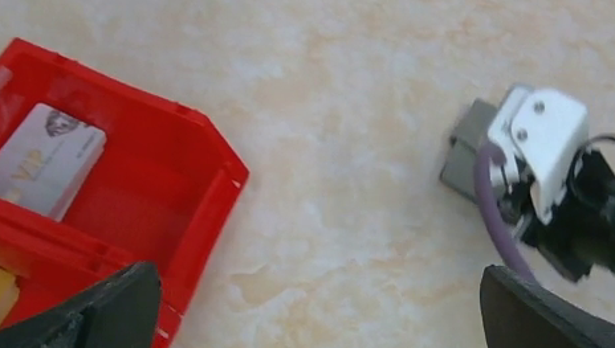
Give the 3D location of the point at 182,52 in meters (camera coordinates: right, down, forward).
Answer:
(-0.110, -0.107, 0.513)

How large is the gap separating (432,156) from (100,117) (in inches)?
11.11

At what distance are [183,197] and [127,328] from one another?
32.6 centimetres

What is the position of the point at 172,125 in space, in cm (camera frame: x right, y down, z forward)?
(-9.3, -3.3, 40.1)

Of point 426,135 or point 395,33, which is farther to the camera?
point 395,33

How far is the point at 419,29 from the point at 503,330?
1.645 ft

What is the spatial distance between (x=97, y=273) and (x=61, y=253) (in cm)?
2.4

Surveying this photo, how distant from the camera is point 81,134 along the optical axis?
0.42 metres

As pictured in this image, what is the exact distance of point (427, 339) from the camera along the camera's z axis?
1.428ft

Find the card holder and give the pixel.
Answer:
(464, 147)

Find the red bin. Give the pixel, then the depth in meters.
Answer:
(183, 172), 0.447 meters

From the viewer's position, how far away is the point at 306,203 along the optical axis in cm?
46.8

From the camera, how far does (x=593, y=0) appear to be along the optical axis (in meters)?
0.67

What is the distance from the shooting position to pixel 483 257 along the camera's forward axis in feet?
1.57

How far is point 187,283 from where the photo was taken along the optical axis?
0.38m

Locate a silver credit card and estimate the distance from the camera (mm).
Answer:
(40, 160), 406 mm

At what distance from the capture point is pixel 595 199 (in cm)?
35.8

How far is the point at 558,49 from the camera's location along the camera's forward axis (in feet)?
2.03

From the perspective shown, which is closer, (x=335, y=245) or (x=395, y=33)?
(x=335, y=245)

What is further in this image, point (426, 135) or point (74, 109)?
point (426, 135)
